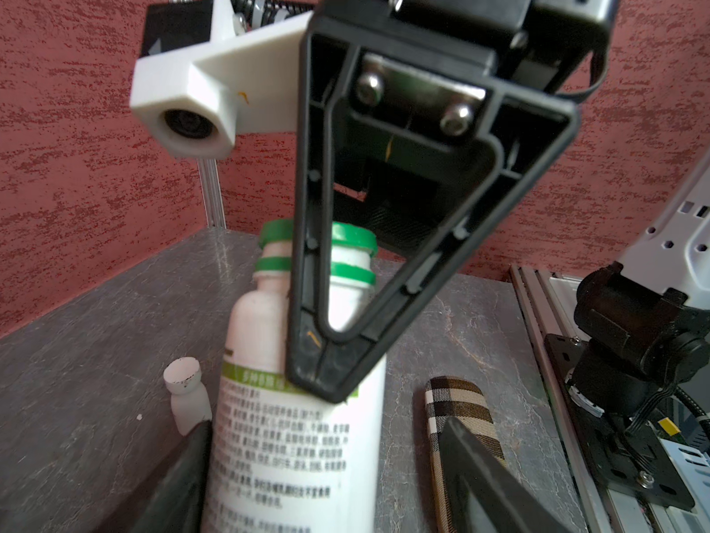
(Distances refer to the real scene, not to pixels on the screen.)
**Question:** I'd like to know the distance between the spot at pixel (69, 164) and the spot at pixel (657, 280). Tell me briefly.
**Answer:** About 75.0 centimetres, straight-line.

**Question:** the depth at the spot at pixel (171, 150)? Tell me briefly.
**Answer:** About 12.3 centimetres from the camera.

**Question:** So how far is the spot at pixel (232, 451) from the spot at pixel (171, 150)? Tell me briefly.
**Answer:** Approximately 11.4 centimetres.

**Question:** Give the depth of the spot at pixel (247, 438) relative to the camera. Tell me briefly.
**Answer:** 7.4 centimetres or so.

